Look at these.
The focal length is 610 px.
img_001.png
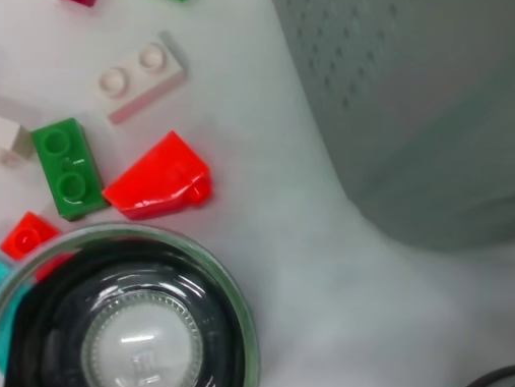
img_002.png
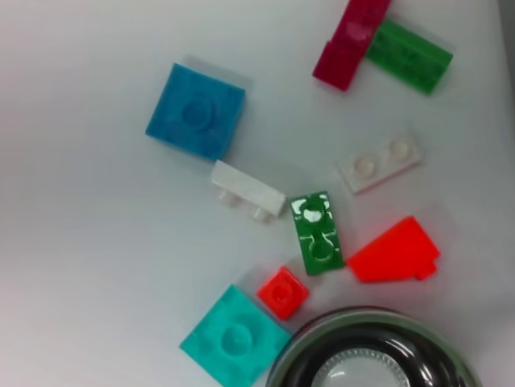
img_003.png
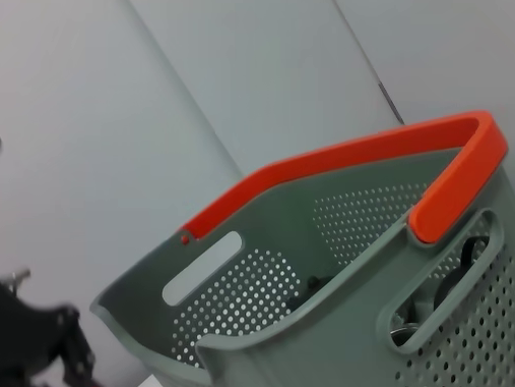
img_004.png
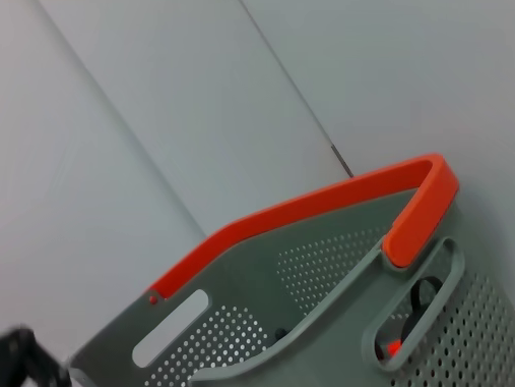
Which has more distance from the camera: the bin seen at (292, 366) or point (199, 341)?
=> point (199, 341)
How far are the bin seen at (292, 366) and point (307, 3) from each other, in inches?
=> 12.5 inches
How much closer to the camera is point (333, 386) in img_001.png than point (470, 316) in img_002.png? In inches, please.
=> 1.3 inches
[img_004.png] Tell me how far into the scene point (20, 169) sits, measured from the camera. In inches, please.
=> 33.5 inches
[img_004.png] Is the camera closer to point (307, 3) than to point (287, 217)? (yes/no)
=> yes
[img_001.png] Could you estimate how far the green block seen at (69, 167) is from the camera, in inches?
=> 8.4 inches
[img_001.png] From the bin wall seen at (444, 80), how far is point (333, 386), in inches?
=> 5.6 inches
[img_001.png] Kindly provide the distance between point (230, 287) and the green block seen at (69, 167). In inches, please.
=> 2.8 inches
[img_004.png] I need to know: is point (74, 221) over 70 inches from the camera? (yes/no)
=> no
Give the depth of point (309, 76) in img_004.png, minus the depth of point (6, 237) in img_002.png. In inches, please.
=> 12.5 inches
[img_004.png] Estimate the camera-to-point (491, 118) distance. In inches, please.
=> 18.3 inches
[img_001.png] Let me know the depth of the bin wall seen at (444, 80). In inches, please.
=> 3.8 inches
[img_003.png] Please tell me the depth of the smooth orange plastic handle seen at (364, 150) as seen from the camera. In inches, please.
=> 21.9 inches
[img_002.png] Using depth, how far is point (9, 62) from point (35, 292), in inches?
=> 3.9 inches
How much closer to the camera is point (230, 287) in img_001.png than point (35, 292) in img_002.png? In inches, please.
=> 2.5 inches
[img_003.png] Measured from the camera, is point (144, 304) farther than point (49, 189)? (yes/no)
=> no
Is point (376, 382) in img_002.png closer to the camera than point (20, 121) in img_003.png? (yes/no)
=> yes
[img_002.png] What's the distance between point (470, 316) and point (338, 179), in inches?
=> 3.0 inches
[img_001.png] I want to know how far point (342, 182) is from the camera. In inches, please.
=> 8.3 inches
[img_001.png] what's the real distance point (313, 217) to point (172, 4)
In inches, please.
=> 3.8 inches
